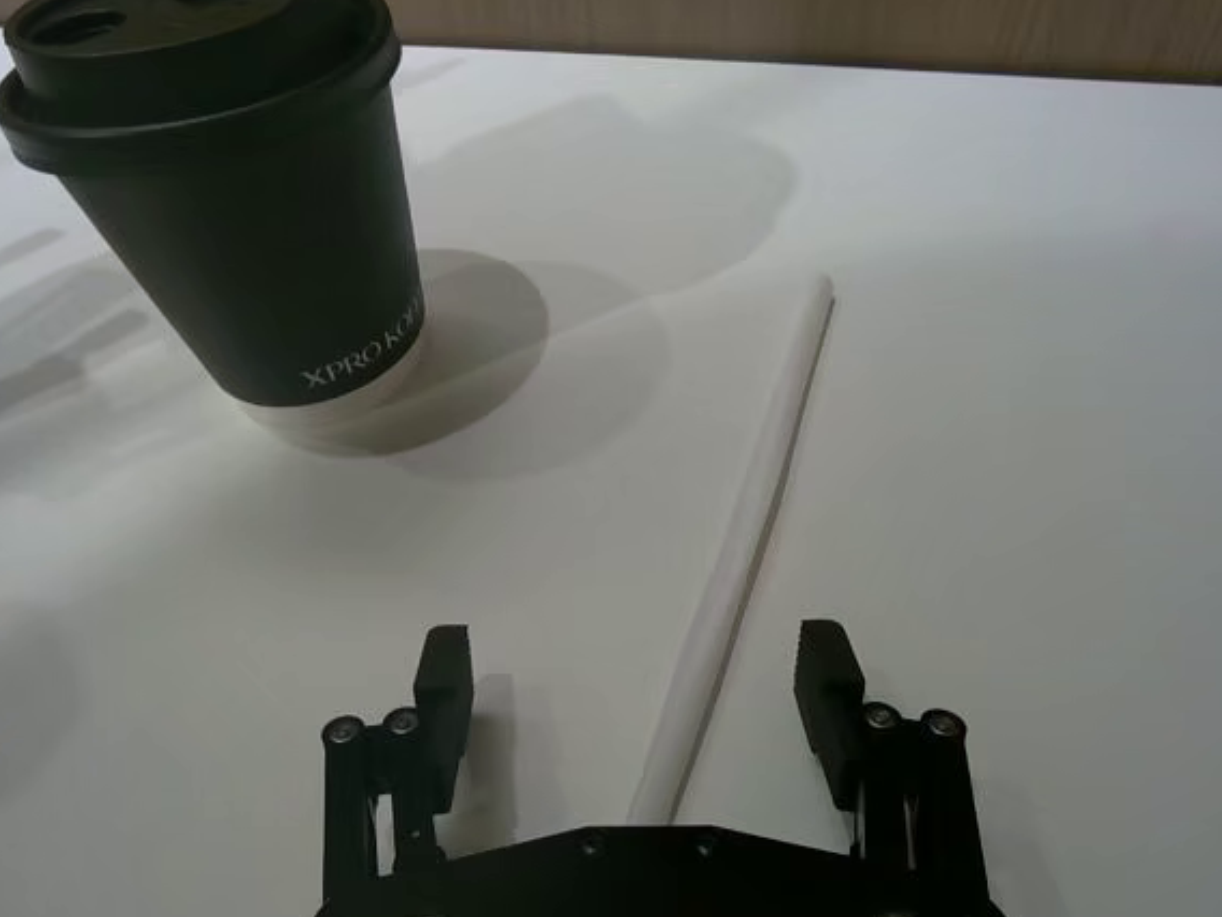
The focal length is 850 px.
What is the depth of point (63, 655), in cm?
20.0
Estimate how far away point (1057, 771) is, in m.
0.162
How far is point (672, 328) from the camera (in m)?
0.257
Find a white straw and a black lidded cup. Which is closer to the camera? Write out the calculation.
White straw: pixel (754, 513), depth ≈ 20.9 cm
Black lidded cup: pixel (233, 186), depth ≈ 17.5 cm
Comparison: 17.5 < 20.9
Closer to the camera: black lidded cup
